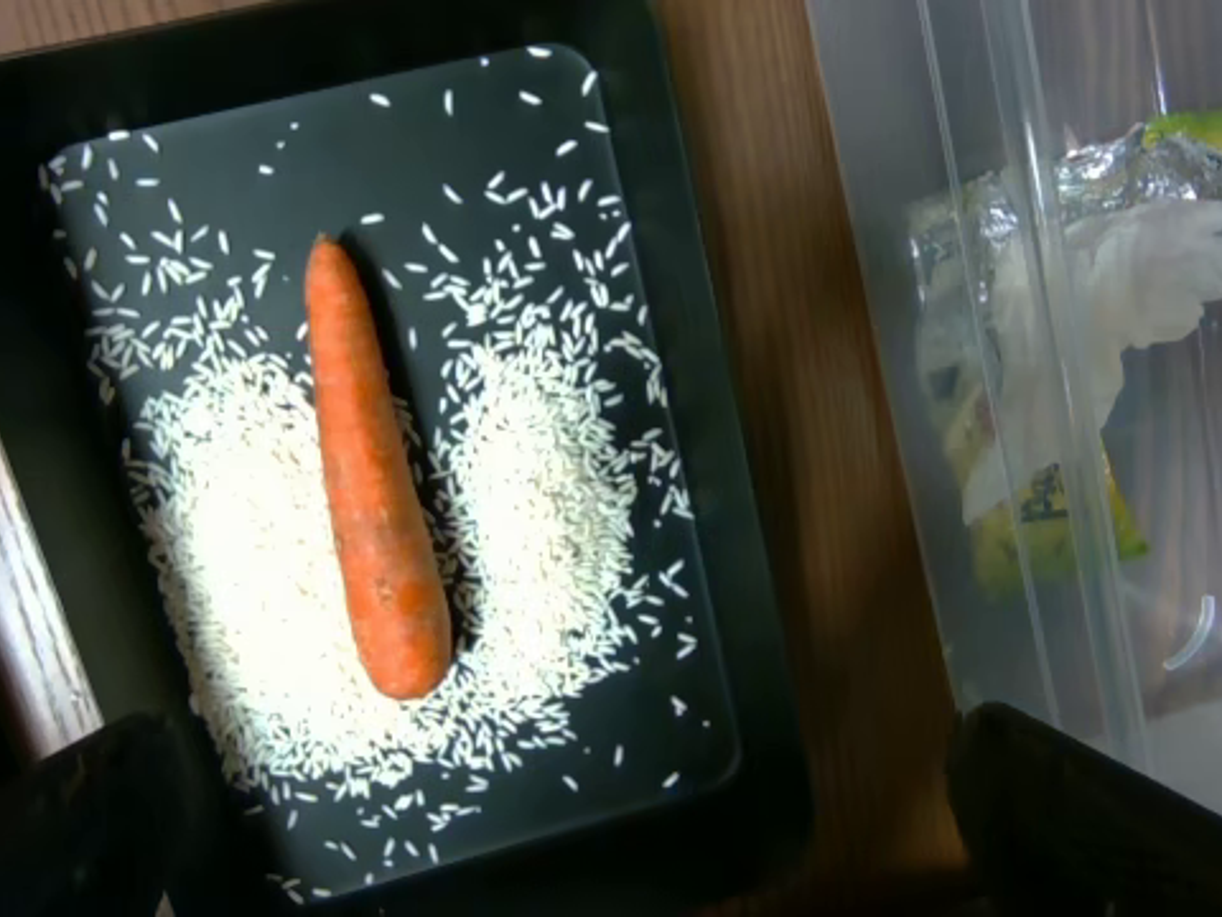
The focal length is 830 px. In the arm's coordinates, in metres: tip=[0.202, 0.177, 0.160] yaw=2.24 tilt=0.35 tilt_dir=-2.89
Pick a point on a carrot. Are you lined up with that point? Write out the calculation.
Carrot: at (383, 538)
Going straight down, the gripper lands at: (475, 494)
Offset right in the image ≈ -0.027 m
Offset up in the image ≈ -0.009 m
Image right, in the arm's axes = (cos(yaw), sin(yaw)) = (cos(2.24), sin(2.24)) = (-0.620, 0.784)
Image up, in the arm's axes = (-sin(yaw), cos(yaw)) = (-0.784, -0.620)
Move = offset right · image right + offset up · image up = -0.027 · (-0.620, 0.784) + (-0.009) · (-0.784, -0.620) = (0.024, -0.016) m
Target = tip + move = (0.202, 0.177) + (0.024, -0.016) = (0.226, 0.161) m
Length of the move = √(0.024² + (-0.016)²) = 0.029 m
Lined up (within 0.02 m)? 0.029 ≥ 0.02, so no
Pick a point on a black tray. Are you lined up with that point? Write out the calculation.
Black tray: at (14, 110)
Going straight down, the gripper lands at: (475, 494)
Offset right in the image ≈ -0.121 m
Offset up in the image ≈ 0.106 m
Image right, in the arm's axes = (cos(yaw), sin(yaw)) = (cos(2.24), sin(2.24)) = (-0.620, 0.784)
Image up, in the arm's axes = (-sin(yaw), cos(yaw)) = (-0.784, -0.620)
Move = offset right · image right + offset up · image up = -0.121 · (-0.620, 0.784) + 0.106 · (-0.784, -0.620) = (-0.008, -0.161) m
Target = tip + move = (0.202, 0.177) + (-0.008, -0.161) = (0.194, 0.016) m
Length of the move = √((-0.008)² + (-0.161)²) = 0.161 m
Lined up (within 0.02 m)? 0.161 ≥ 0.02, so no
